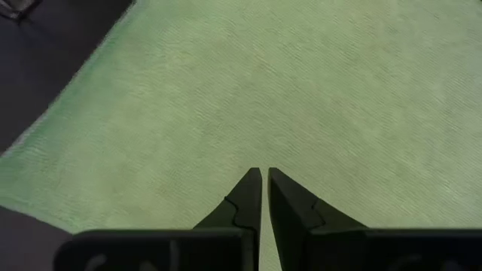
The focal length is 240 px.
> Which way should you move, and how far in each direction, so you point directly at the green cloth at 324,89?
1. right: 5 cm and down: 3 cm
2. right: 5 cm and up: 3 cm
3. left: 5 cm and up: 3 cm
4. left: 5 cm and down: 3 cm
2
